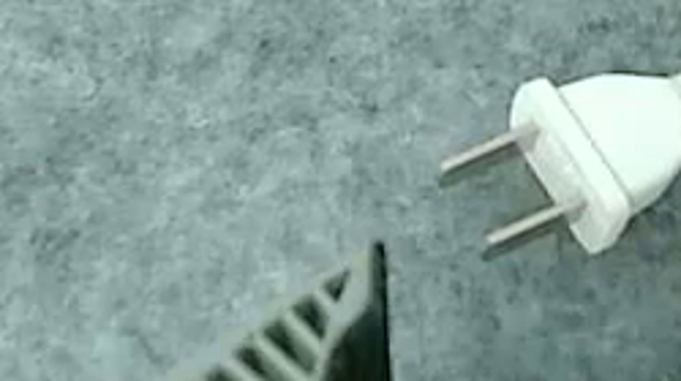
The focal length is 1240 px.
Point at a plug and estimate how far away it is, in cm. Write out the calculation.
Position in the image: (608, 140)
Opposite edges: (569, 85), (662, 192)
Size in the image = √((662 - 569)² + (192 - 85)²) = 142 px
Actual size ≈ 1.7 cm
Distance from the camera = focal length × actual size / size in the image = 1240 × 1.7 / 142 = 14.8 cm
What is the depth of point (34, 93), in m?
0.155
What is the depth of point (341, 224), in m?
0.153
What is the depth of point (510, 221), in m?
0.155
